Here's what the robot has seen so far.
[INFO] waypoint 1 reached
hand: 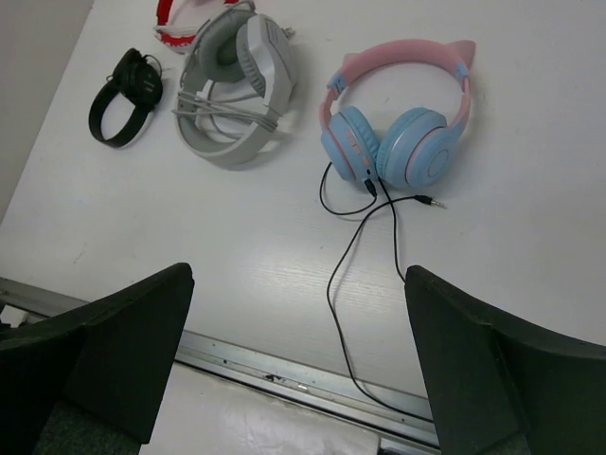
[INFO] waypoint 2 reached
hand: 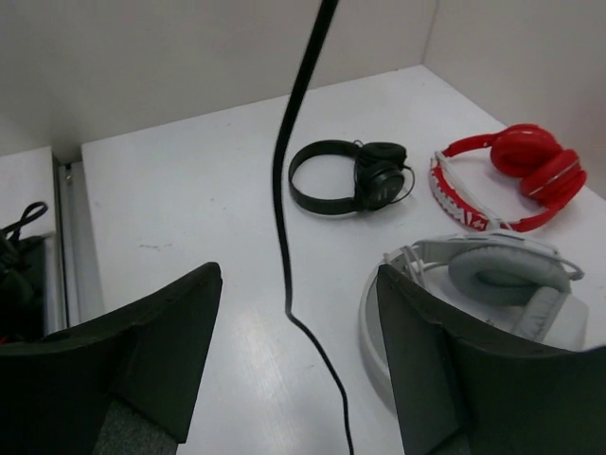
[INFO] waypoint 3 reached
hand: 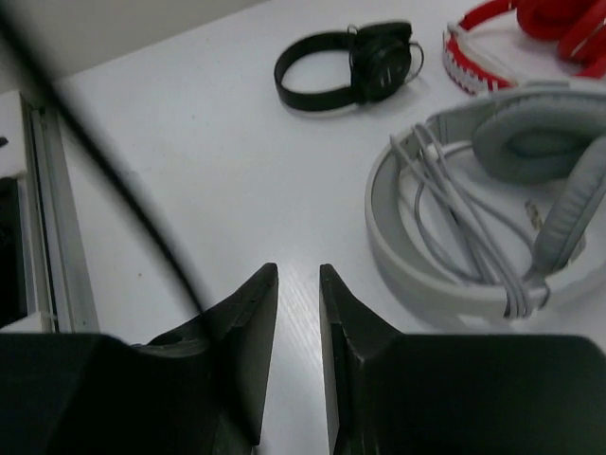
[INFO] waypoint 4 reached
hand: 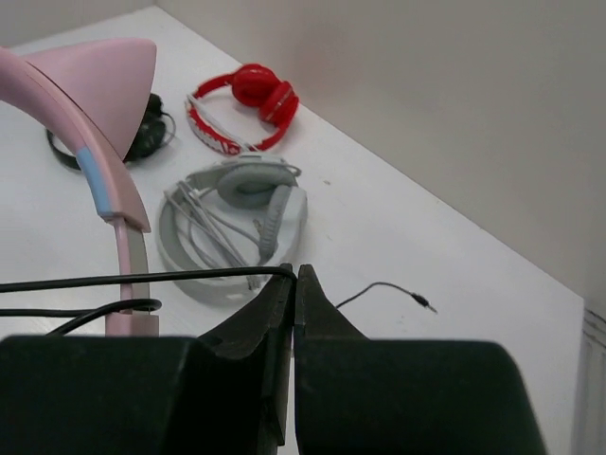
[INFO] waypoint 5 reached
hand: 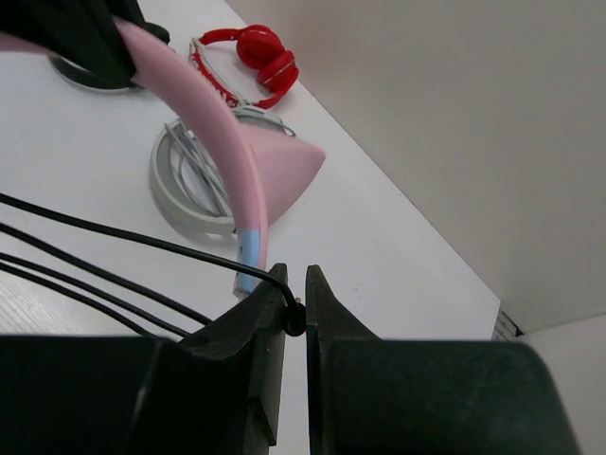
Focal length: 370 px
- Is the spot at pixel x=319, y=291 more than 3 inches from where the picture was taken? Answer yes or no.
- Yes.
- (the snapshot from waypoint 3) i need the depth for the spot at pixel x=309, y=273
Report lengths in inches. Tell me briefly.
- 12.8 inches, roughly.
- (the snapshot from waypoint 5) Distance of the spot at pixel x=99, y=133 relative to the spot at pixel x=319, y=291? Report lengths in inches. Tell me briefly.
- 20.5 inches or so.
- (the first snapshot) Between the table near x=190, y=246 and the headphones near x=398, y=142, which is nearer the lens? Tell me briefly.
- Going with the headphones.
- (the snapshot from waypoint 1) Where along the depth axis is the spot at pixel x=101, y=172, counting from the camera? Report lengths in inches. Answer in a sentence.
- The depth is 26.0 inches.
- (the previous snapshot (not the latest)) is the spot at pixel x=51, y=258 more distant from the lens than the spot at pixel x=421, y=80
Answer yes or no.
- No.
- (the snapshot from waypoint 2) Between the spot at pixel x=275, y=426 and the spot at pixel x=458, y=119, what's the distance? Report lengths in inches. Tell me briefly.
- About 23.2 inches.
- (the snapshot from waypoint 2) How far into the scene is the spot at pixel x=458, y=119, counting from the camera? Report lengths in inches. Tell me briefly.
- Maybe 26.7 inches.
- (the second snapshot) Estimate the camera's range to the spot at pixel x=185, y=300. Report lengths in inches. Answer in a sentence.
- I'd say 4.2 inches.
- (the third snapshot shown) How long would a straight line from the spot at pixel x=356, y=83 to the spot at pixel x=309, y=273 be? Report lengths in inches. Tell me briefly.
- Looks like 8.7 inches.
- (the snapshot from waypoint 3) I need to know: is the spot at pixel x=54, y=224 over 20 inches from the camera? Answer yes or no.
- No.
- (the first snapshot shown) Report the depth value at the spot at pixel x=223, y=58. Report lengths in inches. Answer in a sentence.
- I'd estimate 21.6 inches.
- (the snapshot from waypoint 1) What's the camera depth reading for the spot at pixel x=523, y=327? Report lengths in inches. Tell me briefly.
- Roughly 3.3 inches.
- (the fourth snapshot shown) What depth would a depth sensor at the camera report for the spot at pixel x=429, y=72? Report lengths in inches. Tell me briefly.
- Close to 23.6 inches.
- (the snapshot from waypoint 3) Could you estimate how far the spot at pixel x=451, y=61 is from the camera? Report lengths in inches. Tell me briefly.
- Approximately 17.3 inches.
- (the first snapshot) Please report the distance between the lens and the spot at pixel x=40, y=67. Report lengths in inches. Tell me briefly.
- 30.4 inches, roughly.
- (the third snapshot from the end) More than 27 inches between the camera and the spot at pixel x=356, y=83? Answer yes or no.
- No.
